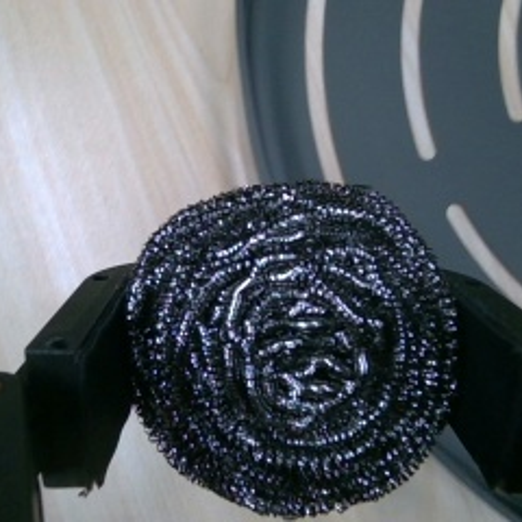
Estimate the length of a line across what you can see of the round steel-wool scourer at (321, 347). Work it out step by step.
Actual size ≈ 4.6 cm
Edges: (136, 361), (453, 338)
Apparent size = √((453 - 136)² + (361 - 338)²) = 318 px
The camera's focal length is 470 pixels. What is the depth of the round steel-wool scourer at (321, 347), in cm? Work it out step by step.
Distance from the camera = focal length · actual size / apparent size = 470 · 4.6 / 318 = 6.8 cm
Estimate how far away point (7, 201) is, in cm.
20.5
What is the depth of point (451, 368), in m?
0.068
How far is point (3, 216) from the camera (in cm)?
20.4
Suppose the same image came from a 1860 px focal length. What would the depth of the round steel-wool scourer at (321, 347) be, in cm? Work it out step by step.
Distance from the camera = focal length · actual size / apparent size = 1860 · 4.6 / 318 = 26.9 cm
